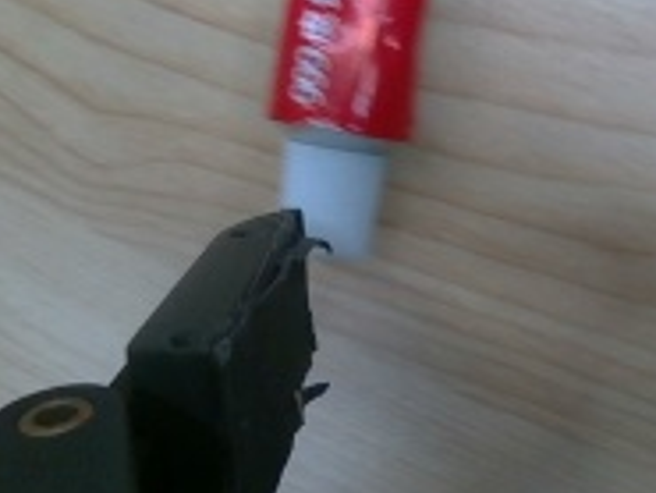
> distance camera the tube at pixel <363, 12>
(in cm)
It's roughly 10.2 cm from the lens.
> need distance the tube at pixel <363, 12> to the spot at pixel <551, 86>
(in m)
Around 0.034 m, point to point.
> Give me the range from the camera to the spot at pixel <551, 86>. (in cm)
Around 11.7 cm.
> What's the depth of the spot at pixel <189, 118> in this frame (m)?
The depth is 0.129 m.
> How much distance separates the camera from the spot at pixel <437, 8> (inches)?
Its depth is about 4.6 in.
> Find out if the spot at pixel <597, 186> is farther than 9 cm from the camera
Yes.
